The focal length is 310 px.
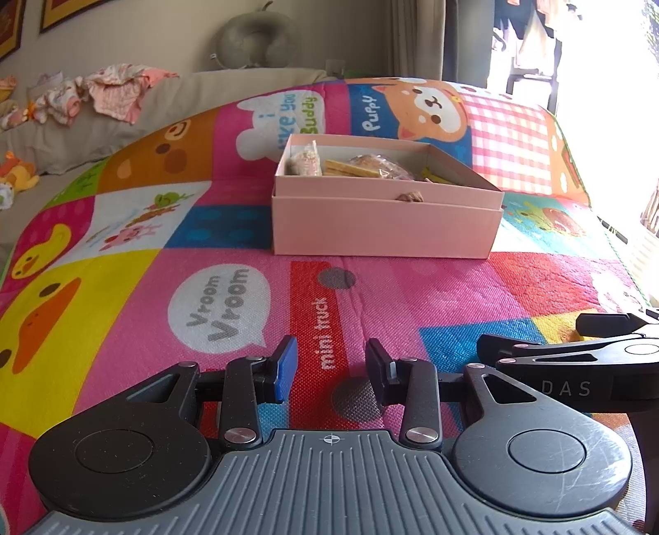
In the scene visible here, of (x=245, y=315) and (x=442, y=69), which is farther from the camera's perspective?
(x=442, y=69)

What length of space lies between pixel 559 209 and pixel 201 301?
540mm

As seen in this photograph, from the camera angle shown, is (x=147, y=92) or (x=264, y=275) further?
(x=147, y=92)

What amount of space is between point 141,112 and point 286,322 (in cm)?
111.8

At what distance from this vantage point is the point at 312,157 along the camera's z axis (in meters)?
0.290

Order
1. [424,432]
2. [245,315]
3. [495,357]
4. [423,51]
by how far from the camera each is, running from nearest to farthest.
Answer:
[424,432], [495,357], [245,315], [423,51]

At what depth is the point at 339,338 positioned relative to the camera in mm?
180

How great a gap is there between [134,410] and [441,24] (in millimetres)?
972

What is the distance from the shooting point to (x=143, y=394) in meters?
0.070

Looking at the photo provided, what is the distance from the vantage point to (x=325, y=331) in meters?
0.183

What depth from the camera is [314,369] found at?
0.159 meters

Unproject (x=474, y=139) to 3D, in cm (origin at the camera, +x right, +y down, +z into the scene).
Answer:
(23.6, -21.6, 43.0)

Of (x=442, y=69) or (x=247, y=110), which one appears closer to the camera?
(x=247, y=110)

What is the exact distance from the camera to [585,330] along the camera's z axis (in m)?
0.178

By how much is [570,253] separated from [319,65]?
1160 millimetres

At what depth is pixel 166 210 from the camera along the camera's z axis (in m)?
0.328

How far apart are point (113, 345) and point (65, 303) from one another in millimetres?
82

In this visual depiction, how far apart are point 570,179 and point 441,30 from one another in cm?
53.6

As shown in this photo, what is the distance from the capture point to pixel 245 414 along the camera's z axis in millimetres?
67

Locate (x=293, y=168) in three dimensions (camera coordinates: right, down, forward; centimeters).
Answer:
(-3.7, -10.4, 29.7)

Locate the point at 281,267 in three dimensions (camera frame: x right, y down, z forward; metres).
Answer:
(-0.037, -0.004, 0.237)

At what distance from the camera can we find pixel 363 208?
0.234 metres

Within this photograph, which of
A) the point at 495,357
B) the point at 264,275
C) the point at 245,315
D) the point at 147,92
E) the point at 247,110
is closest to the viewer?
the point at 495,357
